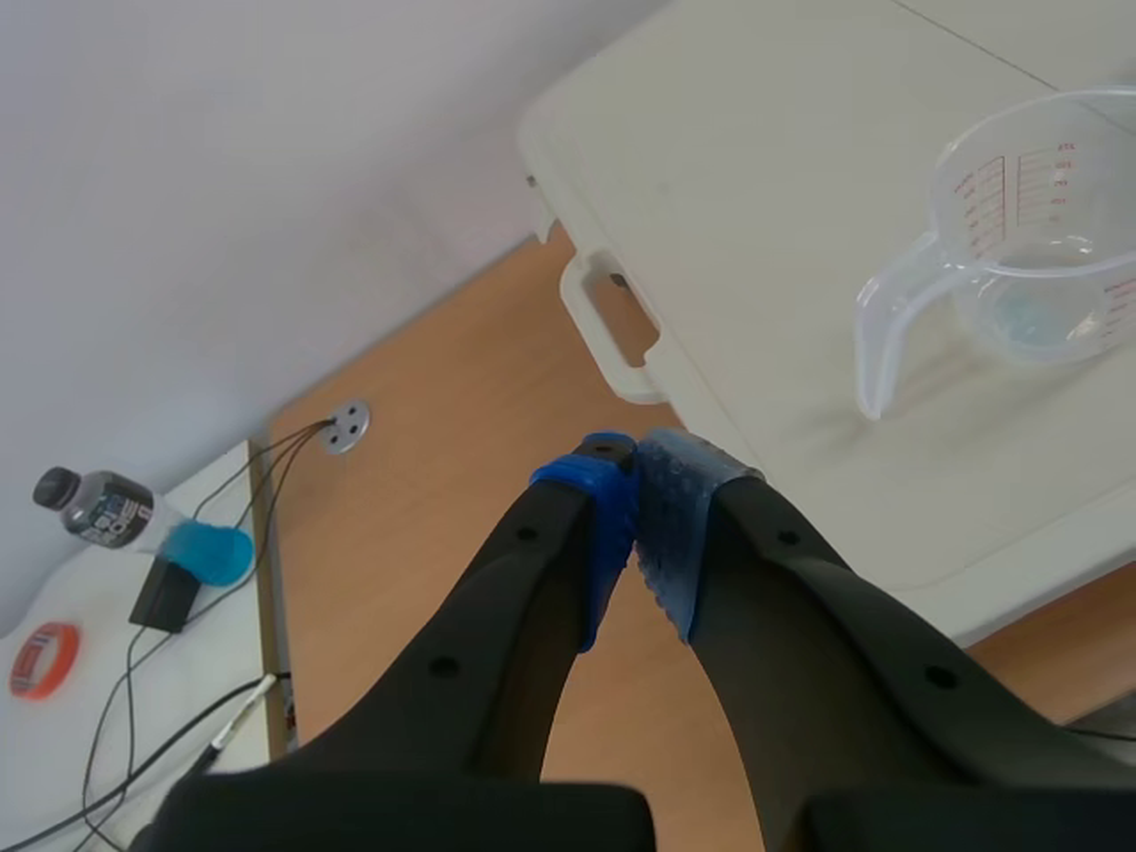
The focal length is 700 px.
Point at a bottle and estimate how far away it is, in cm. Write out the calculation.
Pixel: (103, 506)
Endpoints: (37, 484), (250, 560)
Span in the image = √((250 − 37)² + (560 − 484)²) = 226 px
True span ≈ 22.2 cm
Distance = focal length × true span ÷ span in the image = 700 × 22.2 ÷ 226 = 68.8 cm
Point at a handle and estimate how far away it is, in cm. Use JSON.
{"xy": [629, 380], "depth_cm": 43.0}
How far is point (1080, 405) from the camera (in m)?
0.302
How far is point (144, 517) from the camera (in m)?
0.691
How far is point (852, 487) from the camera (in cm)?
32.8
